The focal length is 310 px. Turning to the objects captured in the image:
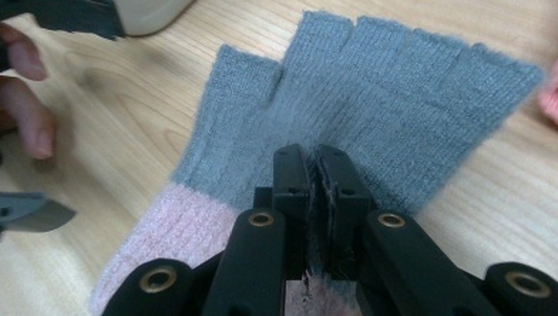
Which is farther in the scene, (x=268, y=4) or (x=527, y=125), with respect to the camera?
(x=268, y=4)

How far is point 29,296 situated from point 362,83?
191 mm

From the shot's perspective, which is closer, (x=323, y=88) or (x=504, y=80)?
(x=504, y=80)

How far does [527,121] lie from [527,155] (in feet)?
0.06

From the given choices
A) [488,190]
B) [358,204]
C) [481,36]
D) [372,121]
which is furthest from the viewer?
[481,36]

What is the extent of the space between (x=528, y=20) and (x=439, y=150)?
0.15 meters

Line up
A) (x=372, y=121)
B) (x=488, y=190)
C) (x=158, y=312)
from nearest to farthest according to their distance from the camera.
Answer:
(x=158, y=312) → (x=372, y=121) → (x=488, y=190)

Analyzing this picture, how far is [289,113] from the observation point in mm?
106

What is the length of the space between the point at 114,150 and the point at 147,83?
0.05 m

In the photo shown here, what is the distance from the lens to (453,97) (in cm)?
9.0

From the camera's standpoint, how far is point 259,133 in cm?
10.7

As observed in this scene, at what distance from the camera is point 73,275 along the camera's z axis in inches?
6.22

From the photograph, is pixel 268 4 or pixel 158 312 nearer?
pixel 158 312

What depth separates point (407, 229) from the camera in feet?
0.22

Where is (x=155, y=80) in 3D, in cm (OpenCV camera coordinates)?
(-8.1, -5.1, 20.3)

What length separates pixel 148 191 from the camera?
0.17 m

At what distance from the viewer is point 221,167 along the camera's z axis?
4.25 inches

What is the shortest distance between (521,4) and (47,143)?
11.52 inches

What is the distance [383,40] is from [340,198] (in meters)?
0.07

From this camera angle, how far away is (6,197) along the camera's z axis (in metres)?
0.10

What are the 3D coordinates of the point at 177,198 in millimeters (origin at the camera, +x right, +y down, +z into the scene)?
(-36, 14, 109)

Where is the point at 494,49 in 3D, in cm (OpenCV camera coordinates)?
(12.3, -6.2, 17.5)

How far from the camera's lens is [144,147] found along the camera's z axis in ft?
0.60
